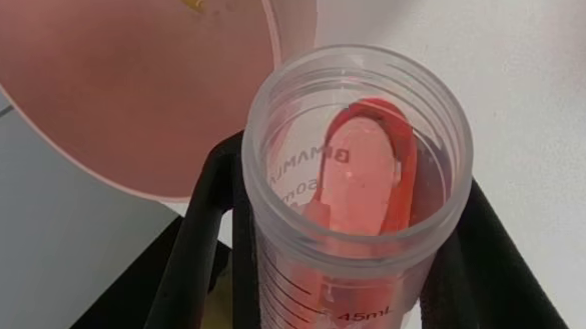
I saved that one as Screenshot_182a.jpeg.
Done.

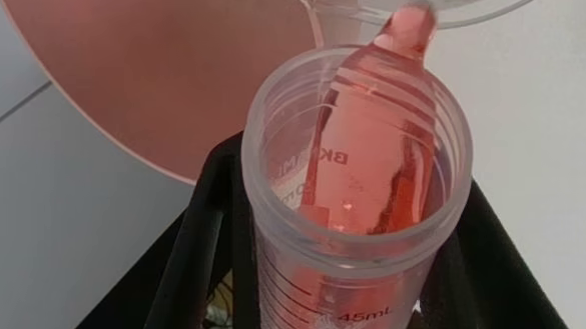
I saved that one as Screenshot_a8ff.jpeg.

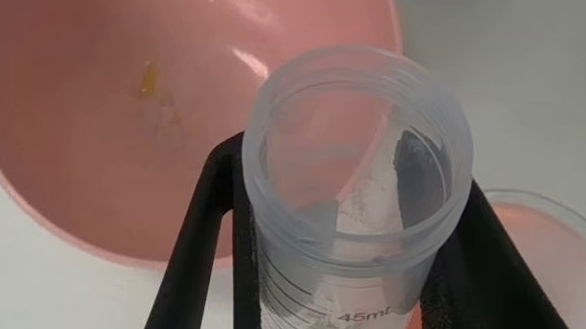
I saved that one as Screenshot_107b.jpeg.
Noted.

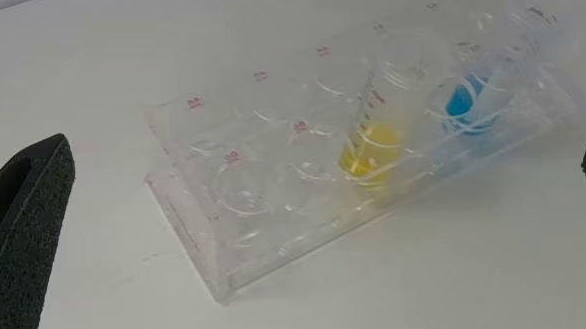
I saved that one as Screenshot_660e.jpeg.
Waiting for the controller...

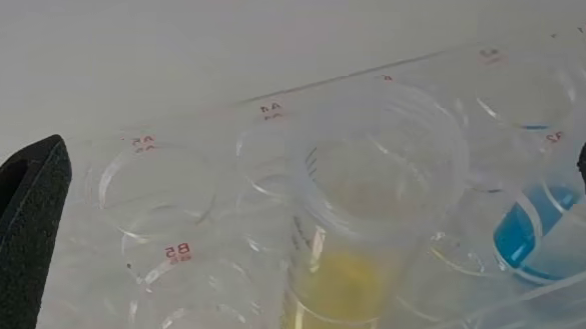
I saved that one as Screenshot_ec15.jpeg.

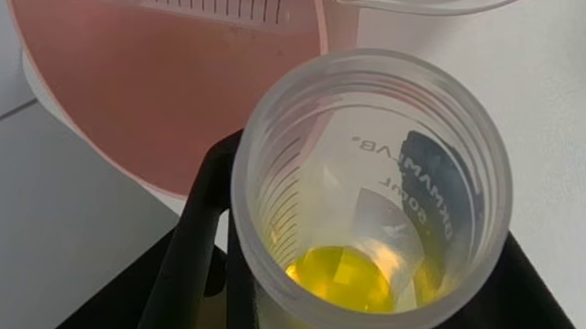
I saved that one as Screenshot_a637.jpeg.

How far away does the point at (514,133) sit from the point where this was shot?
approx. 26.2 cm

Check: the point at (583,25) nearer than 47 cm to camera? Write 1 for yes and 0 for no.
1

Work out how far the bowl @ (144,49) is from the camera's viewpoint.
approx. 29.9 cm

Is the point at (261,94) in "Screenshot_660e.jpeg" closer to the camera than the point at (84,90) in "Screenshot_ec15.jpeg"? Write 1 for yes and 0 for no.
0

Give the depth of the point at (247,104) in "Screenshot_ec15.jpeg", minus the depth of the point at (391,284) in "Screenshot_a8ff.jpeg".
19.1 cm

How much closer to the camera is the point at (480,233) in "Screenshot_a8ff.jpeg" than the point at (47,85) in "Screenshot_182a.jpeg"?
17.5 cm

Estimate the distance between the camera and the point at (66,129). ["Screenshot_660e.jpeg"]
approx. 38.5 cm

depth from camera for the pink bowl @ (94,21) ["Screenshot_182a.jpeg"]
approx. 28.3 cm

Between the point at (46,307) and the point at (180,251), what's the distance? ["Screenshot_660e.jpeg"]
approx. 7.4 cm

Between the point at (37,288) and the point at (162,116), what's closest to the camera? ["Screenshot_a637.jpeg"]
the point at (162,116)

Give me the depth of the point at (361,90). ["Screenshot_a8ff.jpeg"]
approx. 10.9 cm

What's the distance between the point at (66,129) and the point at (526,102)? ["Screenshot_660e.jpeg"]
approx. 29.4 cm

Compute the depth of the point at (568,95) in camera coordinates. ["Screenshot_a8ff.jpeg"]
approx. 23.8 cm

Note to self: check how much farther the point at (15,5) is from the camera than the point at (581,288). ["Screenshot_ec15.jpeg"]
approx. 7.9 cm

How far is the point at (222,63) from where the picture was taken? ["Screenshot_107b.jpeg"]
approx. 28.9 cm

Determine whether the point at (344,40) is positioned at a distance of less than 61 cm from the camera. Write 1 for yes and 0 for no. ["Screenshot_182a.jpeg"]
1

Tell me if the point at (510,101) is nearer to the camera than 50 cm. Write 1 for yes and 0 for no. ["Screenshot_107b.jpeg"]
1

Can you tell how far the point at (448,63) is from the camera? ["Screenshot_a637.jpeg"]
approx. 26.3 cm

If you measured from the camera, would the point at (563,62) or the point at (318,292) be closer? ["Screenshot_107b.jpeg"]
the point at (318,292)

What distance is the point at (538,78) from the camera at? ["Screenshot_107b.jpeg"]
approx. 30.0 cm

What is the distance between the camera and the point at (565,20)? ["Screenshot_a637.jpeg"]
approx. 23.1 cm

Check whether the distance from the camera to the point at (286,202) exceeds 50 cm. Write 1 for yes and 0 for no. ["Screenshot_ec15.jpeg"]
0

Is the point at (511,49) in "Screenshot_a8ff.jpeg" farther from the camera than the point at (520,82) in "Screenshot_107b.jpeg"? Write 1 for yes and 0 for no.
0

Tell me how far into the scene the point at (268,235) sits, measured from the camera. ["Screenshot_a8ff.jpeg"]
approx. 9.7 cm

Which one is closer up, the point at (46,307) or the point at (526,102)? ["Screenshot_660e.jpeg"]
the point at (46,307)

